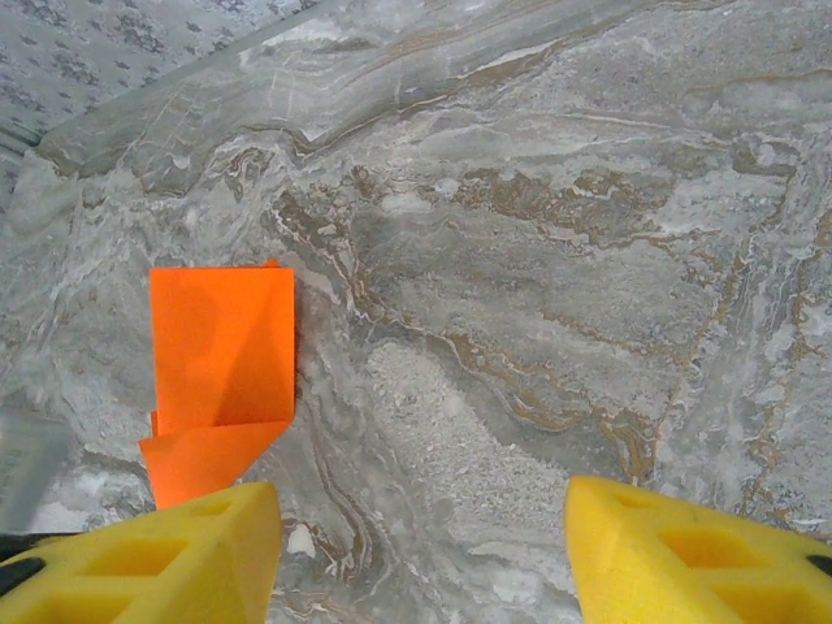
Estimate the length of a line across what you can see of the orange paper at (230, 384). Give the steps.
Physical size ≈ 9.3 cm
Edges: (156, 384), (294, 384)
Size in the image = 294 - 156 = 138 px
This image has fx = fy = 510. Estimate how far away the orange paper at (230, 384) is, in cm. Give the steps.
Depth = focal length * physical size / size in the image = 510 * 9.3 / 138 = 34.4 cm
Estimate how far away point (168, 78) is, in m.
0.525
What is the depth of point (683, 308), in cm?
23.7
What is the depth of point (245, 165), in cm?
42.5
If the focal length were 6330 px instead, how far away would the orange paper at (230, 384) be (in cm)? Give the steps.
Depth = focal length * physical size / size in the image = 6330 * 9.3 / 138 = 426.6 cm
